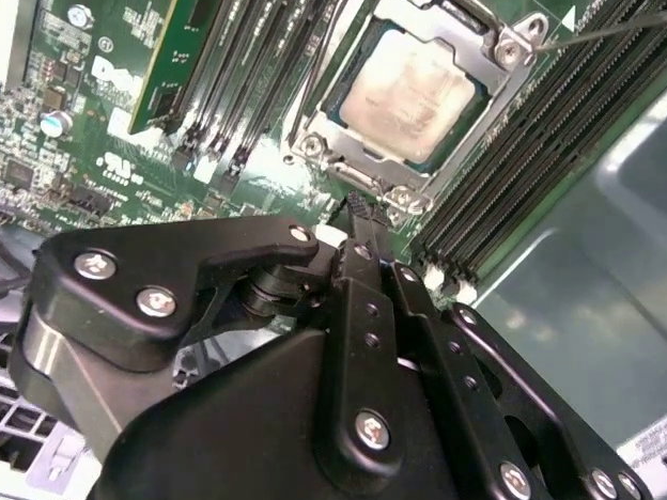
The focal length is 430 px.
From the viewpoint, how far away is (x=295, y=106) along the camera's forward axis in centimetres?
17.2

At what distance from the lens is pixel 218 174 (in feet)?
0.572

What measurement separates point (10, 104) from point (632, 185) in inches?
10.14

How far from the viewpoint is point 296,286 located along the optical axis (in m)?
0.113

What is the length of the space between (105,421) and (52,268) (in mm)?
24

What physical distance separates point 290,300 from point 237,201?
0.097 metres

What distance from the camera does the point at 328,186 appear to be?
0.193m

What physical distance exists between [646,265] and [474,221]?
7.1cm

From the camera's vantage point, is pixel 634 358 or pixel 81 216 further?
pixel 81 216

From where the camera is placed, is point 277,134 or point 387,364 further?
point 277,134

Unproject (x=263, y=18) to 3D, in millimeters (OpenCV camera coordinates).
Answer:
(-26, -85, 153)

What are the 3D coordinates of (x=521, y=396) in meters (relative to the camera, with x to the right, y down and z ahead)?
(0.044, 0.035, 0.100)

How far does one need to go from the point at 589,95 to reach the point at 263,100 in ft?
0.436

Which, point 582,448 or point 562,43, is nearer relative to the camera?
point 582,448

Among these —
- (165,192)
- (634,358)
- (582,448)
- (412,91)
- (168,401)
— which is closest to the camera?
(168,401)

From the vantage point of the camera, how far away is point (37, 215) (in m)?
0.199

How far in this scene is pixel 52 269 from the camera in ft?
0.210

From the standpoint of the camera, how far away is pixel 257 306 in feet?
0.354

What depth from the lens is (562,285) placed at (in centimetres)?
18.0

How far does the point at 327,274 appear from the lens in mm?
119

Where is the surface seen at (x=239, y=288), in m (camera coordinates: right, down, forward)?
(-0.024, 0.010, 0.108)

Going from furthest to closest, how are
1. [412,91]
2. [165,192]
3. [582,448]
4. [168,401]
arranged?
[165,192]
[412,91]
[582,448]
[168,401]

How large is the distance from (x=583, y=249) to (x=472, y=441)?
14.0 cm
